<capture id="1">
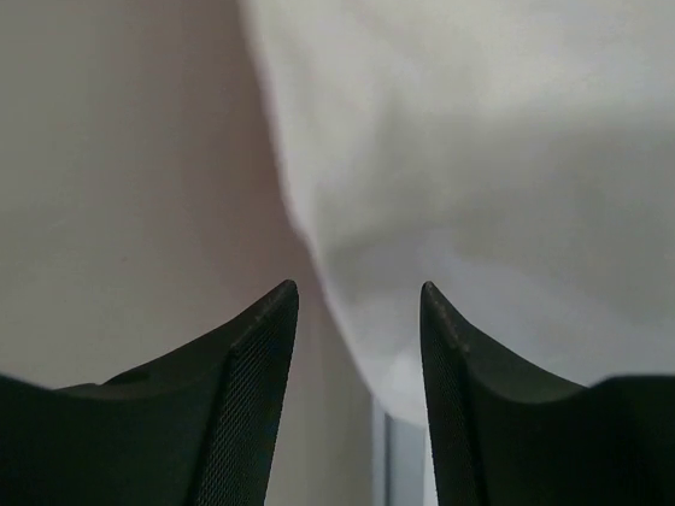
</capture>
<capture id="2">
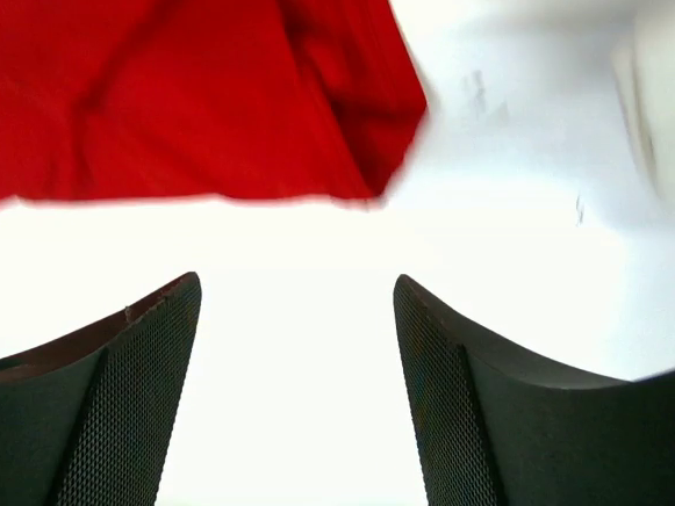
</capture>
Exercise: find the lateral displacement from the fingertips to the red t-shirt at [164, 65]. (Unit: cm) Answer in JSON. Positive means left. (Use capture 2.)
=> {"left_cm": 7.2}
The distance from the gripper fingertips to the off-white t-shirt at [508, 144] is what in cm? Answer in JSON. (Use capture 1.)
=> {"answer_cm": 6.6}
